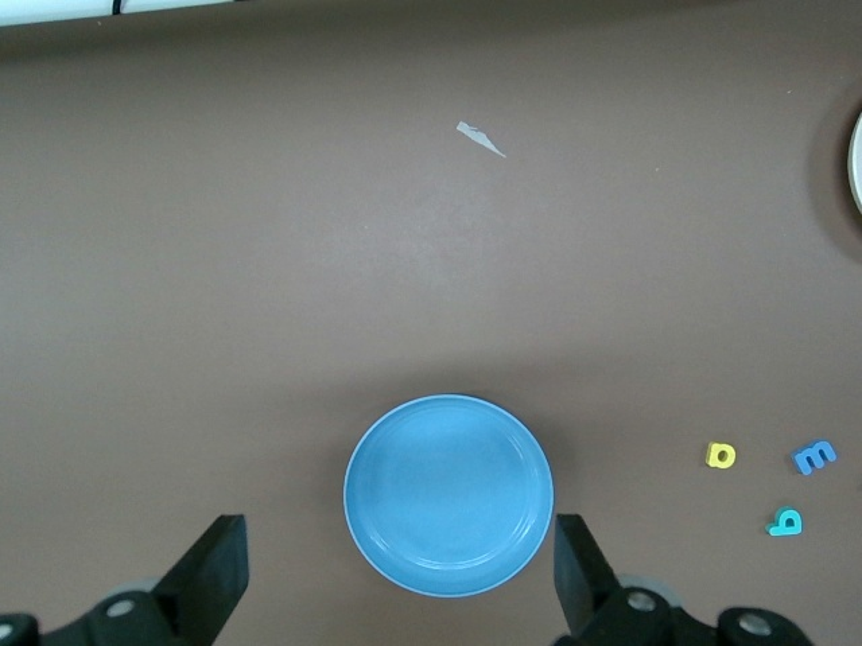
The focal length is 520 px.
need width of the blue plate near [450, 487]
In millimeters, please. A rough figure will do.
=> 197
